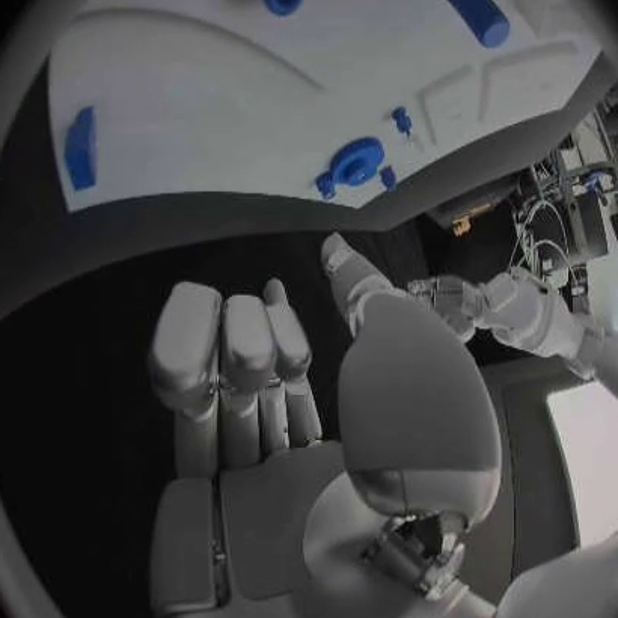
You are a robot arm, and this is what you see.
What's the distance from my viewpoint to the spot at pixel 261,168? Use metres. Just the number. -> 0.164
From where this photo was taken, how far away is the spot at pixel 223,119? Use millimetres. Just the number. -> 102
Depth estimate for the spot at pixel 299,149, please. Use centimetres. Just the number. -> 16.0
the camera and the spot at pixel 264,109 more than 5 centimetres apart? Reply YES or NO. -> YES
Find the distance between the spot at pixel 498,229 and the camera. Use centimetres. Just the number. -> 179.2
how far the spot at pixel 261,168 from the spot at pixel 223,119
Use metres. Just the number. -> 0.063
